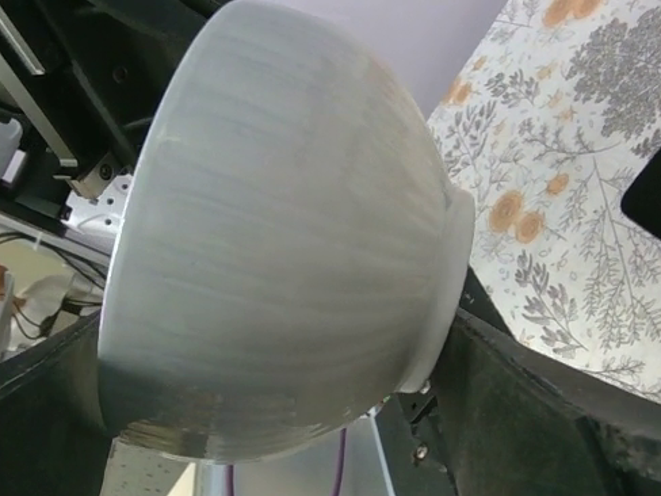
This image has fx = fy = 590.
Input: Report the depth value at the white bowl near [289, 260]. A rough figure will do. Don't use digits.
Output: one hundred three millimetres
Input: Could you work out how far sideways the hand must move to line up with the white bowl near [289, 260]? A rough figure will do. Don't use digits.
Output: right by two millimetres
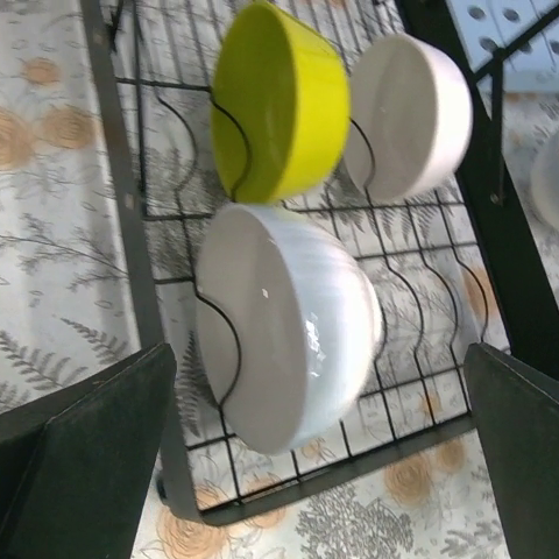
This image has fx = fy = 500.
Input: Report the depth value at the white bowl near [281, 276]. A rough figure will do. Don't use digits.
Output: two hundred millimetres
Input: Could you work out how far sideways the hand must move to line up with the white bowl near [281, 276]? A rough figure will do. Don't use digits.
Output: left by seventeen millimetres
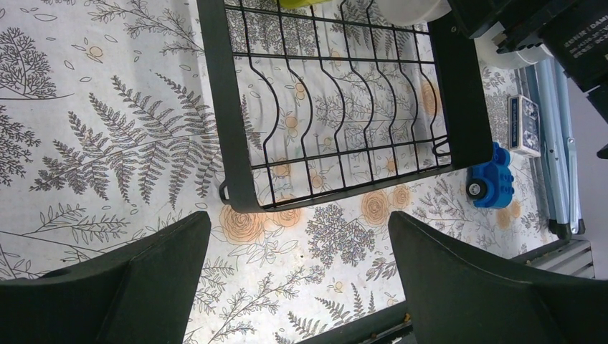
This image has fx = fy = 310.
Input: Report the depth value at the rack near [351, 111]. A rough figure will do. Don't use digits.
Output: three hundred twenty-five millimetres
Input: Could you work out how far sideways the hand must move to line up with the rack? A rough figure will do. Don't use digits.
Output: right by fifty-one millimetres
